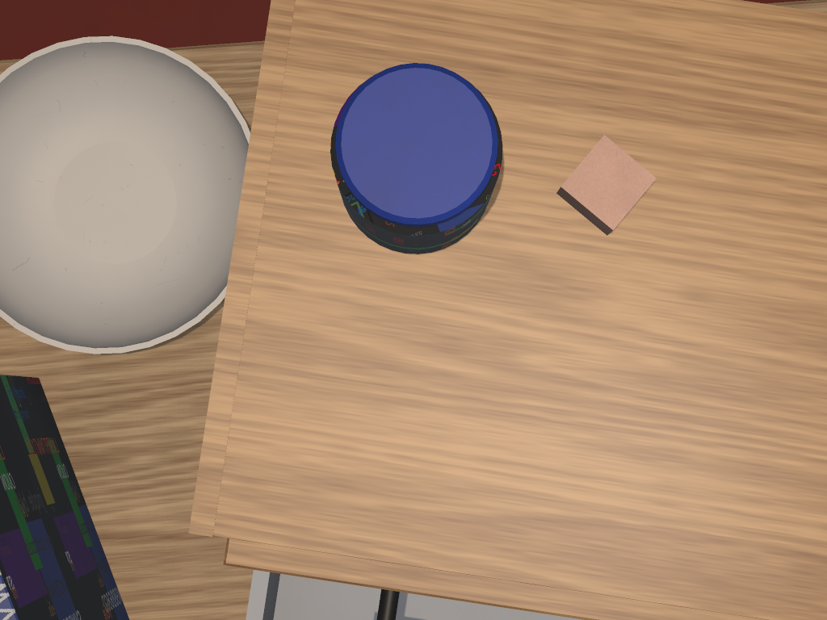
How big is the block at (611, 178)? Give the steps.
Physical size ≈ 2.9 cm
Opposite edges: (582, 214), (630, 156)
Apparent size = sqrt((630 - 582)^2 + (214 - 156)^2) = 75 px
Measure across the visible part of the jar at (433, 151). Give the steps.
Physical size ≈ 6.1 cm
Opposite edges: (338, 184), (499, 130)
Apparent size = sqrt((499 - 338)^2 + (184 - 130)^2) = 170 px
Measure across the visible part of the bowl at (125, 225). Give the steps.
Physical size ≈ 16.3 cm
Opposite edges: (125, 38), (125, 352)
Apparent size = 352 - 38 = 314 px
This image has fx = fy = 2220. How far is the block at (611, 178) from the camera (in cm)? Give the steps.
Distance from the camera = focal length * physical size / apparent size = 2220 * 2.9 / 75 = 85.8 cm
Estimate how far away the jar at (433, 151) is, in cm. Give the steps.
Distance from the camera = focal length * physical size / apparent size = 2220 * 6.1 / 170 = 79.7 cm
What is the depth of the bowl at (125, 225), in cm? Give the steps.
Distance from the camera = focal length * physical size / apparent size = 2220 * 16.3 / 314 = 115.2 cm
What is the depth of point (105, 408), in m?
1.195
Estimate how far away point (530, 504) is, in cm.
88.2
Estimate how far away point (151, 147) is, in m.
1.197
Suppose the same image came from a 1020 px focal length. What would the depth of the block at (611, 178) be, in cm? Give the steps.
Distance from the camera = focal length * physical size / apparent size = 1020 * 2.9 / 75 = 39.4 cm
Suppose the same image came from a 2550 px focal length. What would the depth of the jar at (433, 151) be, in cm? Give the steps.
Distance from the camera = focal length * physical size / apparent size = 2550 * 6.1 / 170 = 91.5 cm
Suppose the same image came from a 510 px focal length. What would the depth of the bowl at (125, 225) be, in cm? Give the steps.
Distance from the camera = focal length * physical size / apparent size = 510 * 16.3 / 314 = 26.5 cm
